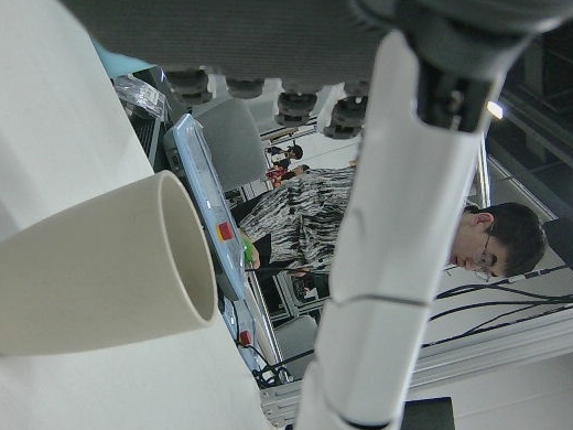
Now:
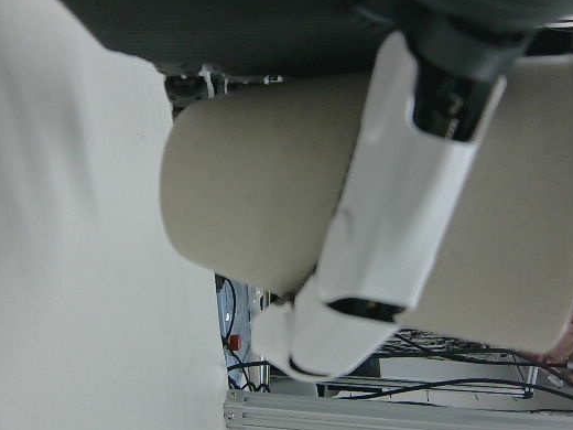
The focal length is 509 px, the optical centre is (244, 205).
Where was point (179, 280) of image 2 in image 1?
[204, 347]
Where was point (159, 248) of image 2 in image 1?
[186, 339]
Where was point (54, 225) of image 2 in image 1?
[136, 396]
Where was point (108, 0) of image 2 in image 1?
on the gripper
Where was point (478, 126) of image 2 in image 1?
on the gripper
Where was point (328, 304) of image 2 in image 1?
on the gripper
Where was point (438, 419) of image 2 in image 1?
[425, 358]
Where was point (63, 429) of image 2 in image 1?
out of view
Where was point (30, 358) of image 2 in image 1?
out of view
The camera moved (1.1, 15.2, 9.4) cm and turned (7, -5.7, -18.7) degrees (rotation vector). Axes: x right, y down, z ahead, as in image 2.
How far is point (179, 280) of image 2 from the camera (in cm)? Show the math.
In image 1: (204, 347)
Lens distortion: small
With the camera's turn undone = (204, 347) rotated by (-7, 5.7, 18.7) degrees = (198, 401)
Parallax in y = 401 - 280 = 121 px
Pixels from centre = 401 - 205 = 196 px
Depth = (focal length * move down - pixels from centre * move ahead) / parallax = (509 * 15.2 - 196 * 9.4) / 121 = (7736.8 - 1842.4) / 121 = 5894.4 / 121 = 48.7 cm
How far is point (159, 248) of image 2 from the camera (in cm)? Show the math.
In image 1: (186, 339)
Lens distortion: small
With the camera's turn undone = (186, 339) rotated by (-7, 5.7, 18.7) degrees = (184, 387)
Parallax in y = 387 - 248 = 139 px
Pixels from centre = 387 - 205 = 182 px
Depth = (focal length * move down - pixels from centre * move ahead) / parallax = (509 * 15.2 - 182 * 9.4) / 139 = (7736.8 - 1710.8) / 139 = 6026 / 139 = 43.4 cm
